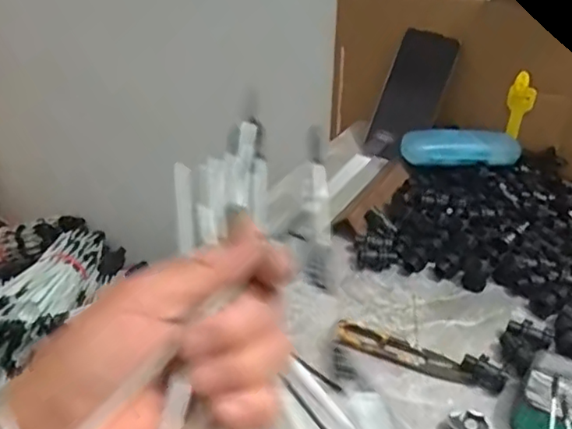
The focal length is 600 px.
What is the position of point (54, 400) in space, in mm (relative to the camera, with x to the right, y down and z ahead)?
(-85, 69, 222)

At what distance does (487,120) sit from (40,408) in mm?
722

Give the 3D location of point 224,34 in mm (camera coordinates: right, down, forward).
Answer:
(-149, -437, 1465)

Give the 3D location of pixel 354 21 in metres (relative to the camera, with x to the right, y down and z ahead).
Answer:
(0.094, -0.267, 0.833)

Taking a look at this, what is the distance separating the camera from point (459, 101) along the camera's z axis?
2.633 feet

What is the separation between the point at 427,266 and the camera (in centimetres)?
61.4

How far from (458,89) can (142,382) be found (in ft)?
2.213

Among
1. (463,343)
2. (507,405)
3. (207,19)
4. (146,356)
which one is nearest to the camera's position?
(146,356)

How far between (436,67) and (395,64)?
0.054 meters

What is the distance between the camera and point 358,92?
874mm

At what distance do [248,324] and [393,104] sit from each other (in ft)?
2.080

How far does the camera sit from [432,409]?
0.476 meters

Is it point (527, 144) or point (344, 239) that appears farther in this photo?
point (527, 144)

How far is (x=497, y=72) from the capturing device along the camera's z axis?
778mm

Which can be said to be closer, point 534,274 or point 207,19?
point 534,274

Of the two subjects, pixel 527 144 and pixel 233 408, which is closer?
pixel 233 408

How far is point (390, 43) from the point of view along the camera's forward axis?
816 mm

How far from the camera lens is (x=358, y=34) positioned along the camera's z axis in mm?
837

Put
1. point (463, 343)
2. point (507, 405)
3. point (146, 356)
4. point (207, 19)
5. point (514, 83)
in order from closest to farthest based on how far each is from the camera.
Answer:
point (146, 356)
point (507, 405)
point (463, 343)
point (514, 83)
point (207, 19)

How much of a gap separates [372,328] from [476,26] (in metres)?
0.426

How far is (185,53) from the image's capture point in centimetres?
143.4

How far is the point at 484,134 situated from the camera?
0.740 metres

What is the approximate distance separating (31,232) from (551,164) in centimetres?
120.5
